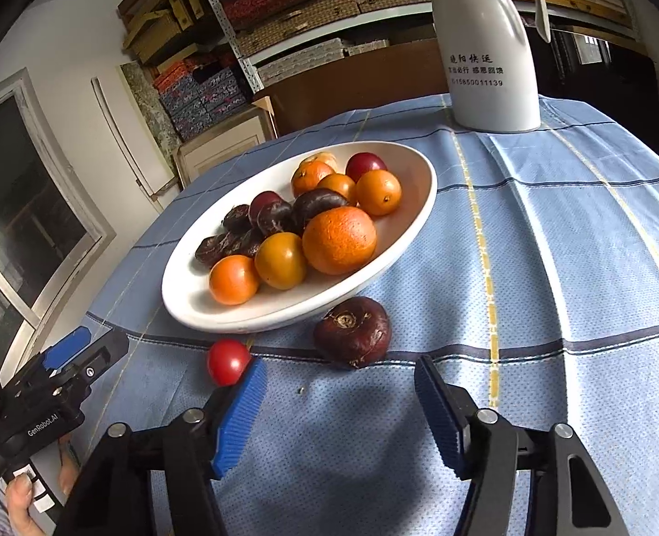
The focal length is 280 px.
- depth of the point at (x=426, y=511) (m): 0.08
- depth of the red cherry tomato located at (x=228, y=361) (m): 0.15
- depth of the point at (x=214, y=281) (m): 0.19
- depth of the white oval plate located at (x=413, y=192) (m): 0.21
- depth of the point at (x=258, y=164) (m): 0.52
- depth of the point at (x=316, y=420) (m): 0.13
